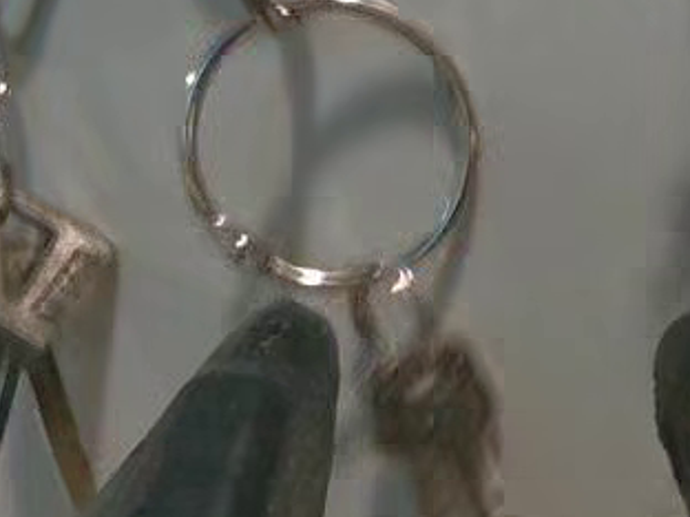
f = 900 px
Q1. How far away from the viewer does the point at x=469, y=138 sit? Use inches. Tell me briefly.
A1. Looking through the camera, the point at x=469, y=138 is about 5.1in away.

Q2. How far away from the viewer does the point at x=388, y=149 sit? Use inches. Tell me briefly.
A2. Looking through the camera, the point at x=388, y=149 is about 5.3in away.

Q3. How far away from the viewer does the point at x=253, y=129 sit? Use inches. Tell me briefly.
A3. Looking through the camera, the point at x=253, y=129 is about 5.8in away.

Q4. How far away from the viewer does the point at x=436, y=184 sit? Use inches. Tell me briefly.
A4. Looking through the camera, the point at x=436, y=184 is about 5.2in away.

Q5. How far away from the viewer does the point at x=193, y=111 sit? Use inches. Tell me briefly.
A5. Looking through the camera, the point at x=193, y=111 is about 6.0in away.

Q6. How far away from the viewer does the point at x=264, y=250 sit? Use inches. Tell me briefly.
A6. Looking through the camera, the point at x=264, y=250 is about 5.9in away.

